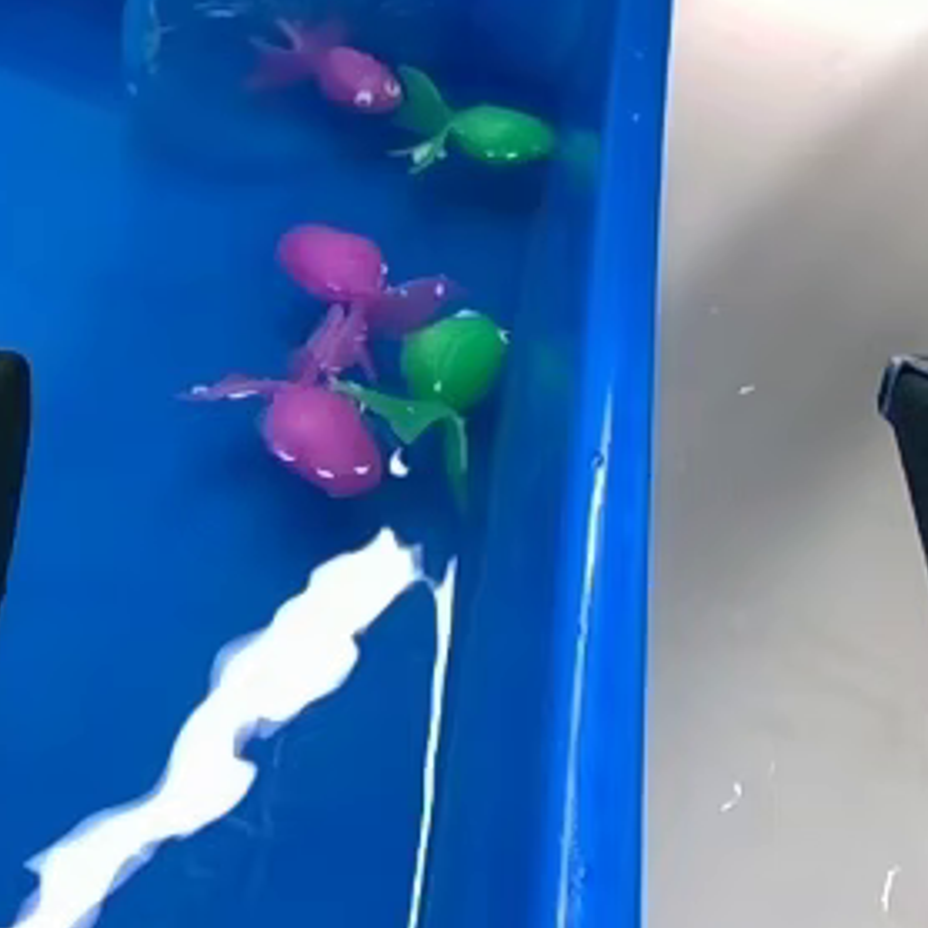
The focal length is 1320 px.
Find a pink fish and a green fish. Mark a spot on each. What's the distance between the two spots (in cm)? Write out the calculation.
Pink fish: pixel (348, 78), depth ≈ 31.0 cm
Green fish: pixel (505, 138), depth ≈ 30.5 cm
Offset in the image plane ≈ 3.9 cm
Depth offset = 31.0 - 30.5 = 0.5 cm
Straight-line distance = sqrt(offset in the image plane^2 + depth offset^2) = sqrt(3.9^2 + 0.5^2) = 3.9 cm
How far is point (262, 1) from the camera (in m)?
0.32
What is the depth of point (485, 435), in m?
0.24
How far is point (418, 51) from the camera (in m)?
0.32
